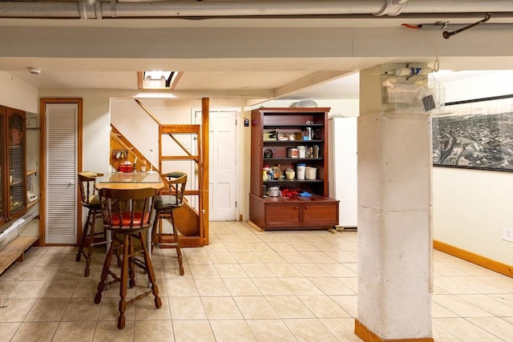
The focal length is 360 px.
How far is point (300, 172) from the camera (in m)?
6.160
